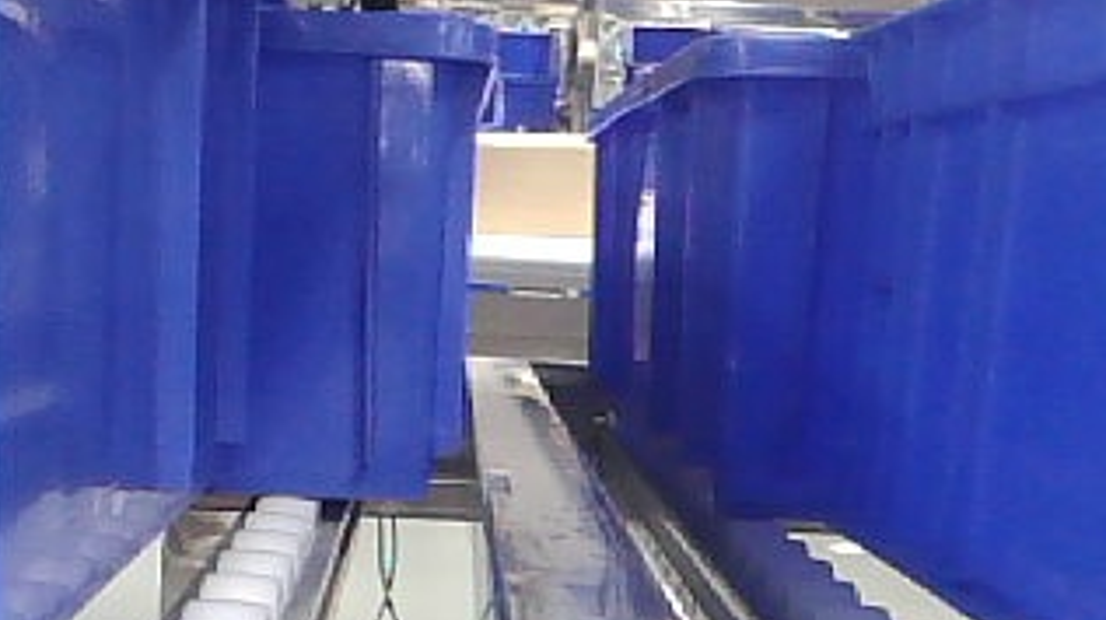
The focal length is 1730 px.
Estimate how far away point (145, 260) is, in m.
0.471
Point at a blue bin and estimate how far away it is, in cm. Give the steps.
Position in the image: (344, 380)
Opposite edges: (329, 497), (372, 15)
Span in pixels = sqrt((372 - 329)^2 + (497 - 15)^2) = 484 px
Actual span: about 17.8 cm
Depth = focal length * actual span / span in pixels = 1730 * 17.8 / 484 = 63.6 cm
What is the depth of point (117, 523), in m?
0.477
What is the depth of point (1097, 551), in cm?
37.6
